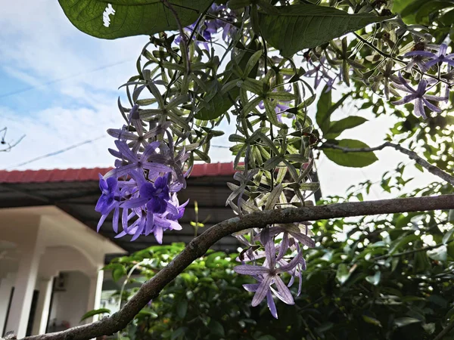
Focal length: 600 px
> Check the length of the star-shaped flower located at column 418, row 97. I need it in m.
0.043
